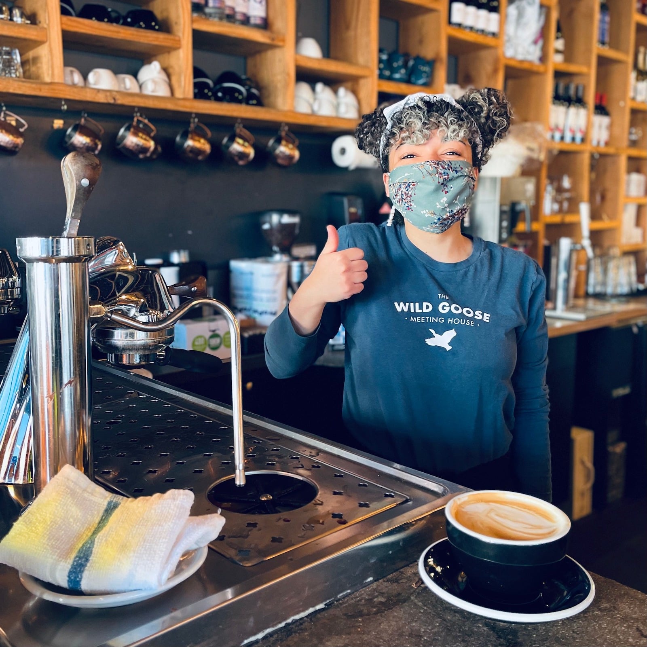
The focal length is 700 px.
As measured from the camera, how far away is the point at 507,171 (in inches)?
125

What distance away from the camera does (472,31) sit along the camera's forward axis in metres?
3.08

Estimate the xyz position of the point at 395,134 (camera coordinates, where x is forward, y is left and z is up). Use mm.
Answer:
(1381, -142, 372)

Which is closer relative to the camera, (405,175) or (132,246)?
(405,175)

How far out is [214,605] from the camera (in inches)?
25.0

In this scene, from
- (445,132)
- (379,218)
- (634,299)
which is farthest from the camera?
(634,299)

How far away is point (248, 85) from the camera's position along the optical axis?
2465 mm

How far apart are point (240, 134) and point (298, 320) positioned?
148 cm

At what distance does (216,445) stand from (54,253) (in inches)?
17.5

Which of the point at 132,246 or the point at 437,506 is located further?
the point at 132,246

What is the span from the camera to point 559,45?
11.9 ft

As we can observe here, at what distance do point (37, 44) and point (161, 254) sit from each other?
0.83m

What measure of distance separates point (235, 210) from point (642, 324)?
2.03 meters

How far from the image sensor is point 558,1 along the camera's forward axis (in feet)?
12.2

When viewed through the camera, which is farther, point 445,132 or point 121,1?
point 121,1

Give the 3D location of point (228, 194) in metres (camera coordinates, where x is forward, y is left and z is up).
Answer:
(2.71, 0.37, 0.50)

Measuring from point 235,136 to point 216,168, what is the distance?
0.19 m

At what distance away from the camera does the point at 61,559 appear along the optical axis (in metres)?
0.64

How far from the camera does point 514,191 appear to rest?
322cm

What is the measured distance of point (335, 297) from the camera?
1109 mm

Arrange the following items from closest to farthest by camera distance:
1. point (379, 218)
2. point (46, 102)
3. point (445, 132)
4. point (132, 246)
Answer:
point (445, 132) → point (46, 102) → point (132, 246) → point (379, 218)

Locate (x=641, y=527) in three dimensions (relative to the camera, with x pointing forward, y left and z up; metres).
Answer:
(3.14, -1.43, -0.92)

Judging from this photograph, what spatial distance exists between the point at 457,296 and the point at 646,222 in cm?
373
